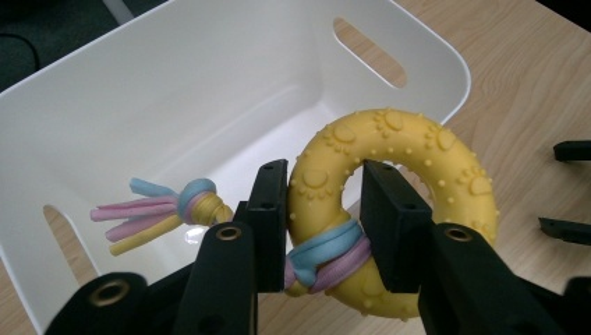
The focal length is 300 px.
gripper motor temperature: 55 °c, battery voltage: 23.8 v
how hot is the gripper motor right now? the gripper motor is at 55 °c.
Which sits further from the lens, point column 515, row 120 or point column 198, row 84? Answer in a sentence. Of point column 198, row 84 and point column 515, row 120, the camera is farther from point column 515, row 120.
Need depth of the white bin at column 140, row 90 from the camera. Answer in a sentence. Along the camera's viewing axis, the white bin at column 140, row 90 is 23.2 cm out.
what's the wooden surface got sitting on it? a white bin with cut-out handles is sitting on the wooden surface.
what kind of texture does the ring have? raised bumps and paw prints
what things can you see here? i can see a yellow ring toy with pastel fabric strands tied to it, a white bin, a wooden table and black gripper fingers.
